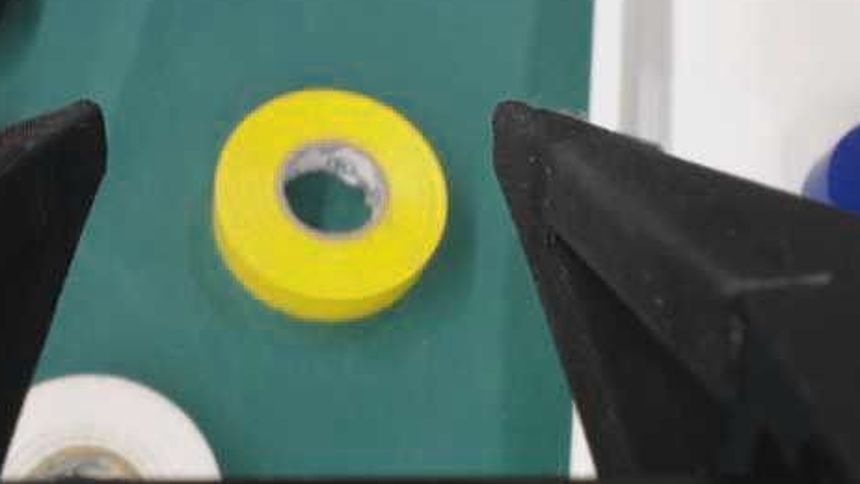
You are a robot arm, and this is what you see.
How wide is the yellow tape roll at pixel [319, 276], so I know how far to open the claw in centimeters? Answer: Probably around 7.1 cm.
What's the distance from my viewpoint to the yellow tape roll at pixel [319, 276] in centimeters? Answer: About 35.5 cm.
